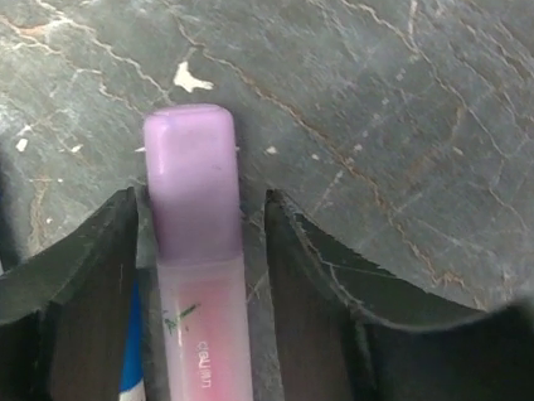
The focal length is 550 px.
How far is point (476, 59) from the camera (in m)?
0.153
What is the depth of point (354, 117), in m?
0.155
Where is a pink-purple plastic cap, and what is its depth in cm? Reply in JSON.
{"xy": [188, 131], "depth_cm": 13.8}
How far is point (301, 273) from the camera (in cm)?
9.1
